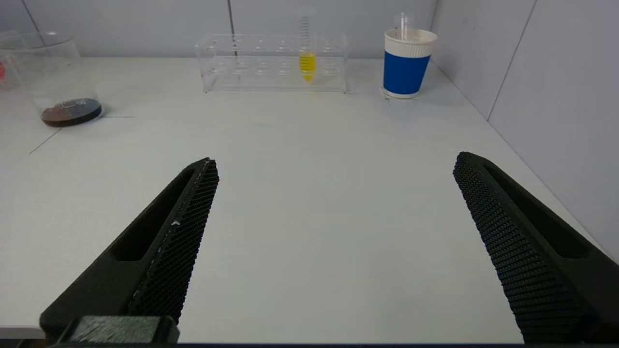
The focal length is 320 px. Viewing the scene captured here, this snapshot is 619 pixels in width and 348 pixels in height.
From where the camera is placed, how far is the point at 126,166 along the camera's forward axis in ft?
1.174

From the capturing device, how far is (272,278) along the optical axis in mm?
246

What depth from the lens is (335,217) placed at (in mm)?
298

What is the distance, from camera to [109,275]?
0.071 metres

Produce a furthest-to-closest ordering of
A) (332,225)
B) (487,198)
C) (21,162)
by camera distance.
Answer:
(21,162) > (332,225) > (487,198)

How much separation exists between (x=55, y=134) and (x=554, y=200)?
0.602m

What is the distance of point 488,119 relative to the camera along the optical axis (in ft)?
1.478

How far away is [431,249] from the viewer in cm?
27.0

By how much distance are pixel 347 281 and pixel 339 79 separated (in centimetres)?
37.7

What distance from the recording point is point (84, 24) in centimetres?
62.9

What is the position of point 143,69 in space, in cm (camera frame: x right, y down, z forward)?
(-32.2, -20.8, 60.0)

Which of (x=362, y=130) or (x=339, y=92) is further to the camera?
(x=339, y=92)

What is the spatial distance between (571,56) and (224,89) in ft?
1.507

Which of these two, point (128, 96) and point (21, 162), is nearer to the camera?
point (21, 162)

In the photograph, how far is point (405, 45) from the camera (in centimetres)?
44.7

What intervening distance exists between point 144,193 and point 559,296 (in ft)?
1.115

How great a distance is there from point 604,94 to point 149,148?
0.473 meters

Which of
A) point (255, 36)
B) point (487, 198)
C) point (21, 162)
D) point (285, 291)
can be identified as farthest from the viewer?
point (255, 36)

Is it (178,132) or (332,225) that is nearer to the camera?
(332,225)

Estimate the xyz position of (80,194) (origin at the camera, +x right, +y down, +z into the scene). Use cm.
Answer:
(-23.7, 1.7, 32.0)

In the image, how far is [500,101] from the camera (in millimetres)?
422

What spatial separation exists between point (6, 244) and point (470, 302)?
38.3cm

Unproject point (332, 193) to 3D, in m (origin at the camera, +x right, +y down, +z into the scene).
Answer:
(0.022, 0.016, 0.325)
